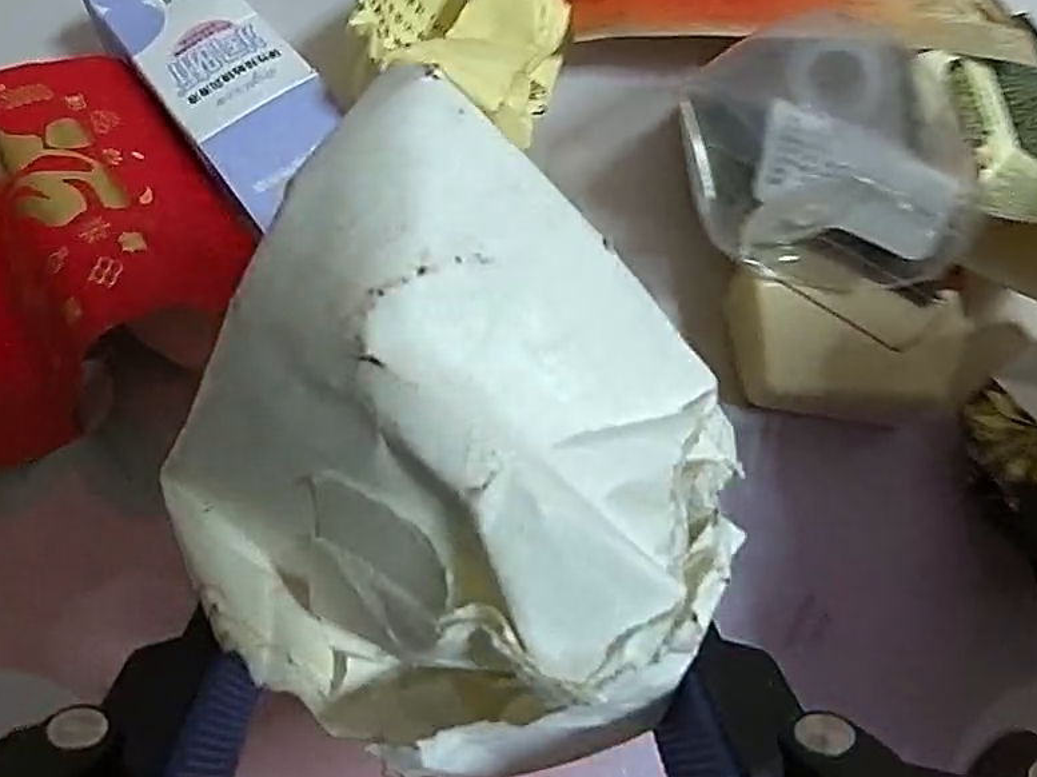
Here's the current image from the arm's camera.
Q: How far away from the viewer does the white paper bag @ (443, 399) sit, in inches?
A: I'd say 3.2 in.
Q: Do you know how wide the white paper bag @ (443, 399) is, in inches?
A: My estimate is 2.6 in.
